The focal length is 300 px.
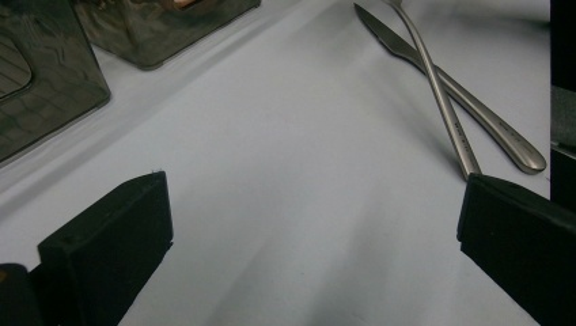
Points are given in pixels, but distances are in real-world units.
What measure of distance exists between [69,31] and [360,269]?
190 millimetres

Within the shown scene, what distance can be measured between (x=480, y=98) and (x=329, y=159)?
143mm

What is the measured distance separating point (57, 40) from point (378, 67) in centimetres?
21.5

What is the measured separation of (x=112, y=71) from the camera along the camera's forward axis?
0.213 metres

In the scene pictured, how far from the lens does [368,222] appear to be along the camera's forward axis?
154 millimetres

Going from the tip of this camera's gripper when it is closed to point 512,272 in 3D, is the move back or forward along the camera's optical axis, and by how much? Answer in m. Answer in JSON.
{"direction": "back", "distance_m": 0.046}

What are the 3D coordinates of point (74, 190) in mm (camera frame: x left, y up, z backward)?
(112, -14, -152)

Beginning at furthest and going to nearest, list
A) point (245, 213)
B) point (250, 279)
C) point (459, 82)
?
point (459, 82), point (245, 213), point (250, 279)

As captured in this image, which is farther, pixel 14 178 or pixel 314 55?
pixel 314 55

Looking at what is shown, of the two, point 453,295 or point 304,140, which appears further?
point 304,140

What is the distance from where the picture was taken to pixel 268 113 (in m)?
0.199

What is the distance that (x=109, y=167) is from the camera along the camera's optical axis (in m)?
0.163

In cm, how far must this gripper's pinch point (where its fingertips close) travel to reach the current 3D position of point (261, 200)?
5.2

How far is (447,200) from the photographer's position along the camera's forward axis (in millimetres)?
167

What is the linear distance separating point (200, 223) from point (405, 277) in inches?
4.01

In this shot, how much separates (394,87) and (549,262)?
0.615 ft

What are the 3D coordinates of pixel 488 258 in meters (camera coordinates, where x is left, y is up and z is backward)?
(-0.050, -0.024, -0.073)

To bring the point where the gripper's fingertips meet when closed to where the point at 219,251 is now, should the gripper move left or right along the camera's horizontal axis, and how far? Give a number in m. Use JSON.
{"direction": "left", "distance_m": 0.042}

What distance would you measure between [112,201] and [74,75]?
0.137m

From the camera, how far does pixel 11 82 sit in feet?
0.462

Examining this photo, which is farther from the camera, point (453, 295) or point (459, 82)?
point (459, 82)

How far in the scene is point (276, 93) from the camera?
213 millimetres

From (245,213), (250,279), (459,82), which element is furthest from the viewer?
(459,82)

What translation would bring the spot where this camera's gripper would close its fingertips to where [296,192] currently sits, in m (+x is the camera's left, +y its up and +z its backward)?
(0.005, -0.008, -0.049)

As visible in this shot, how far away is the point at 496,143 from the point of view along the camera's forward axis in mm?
197

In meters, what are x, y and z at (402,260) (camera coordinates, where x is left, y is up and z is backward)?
(-0.056, -0.047, -0.143)

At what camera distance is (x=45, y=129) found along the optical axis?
0.539ft
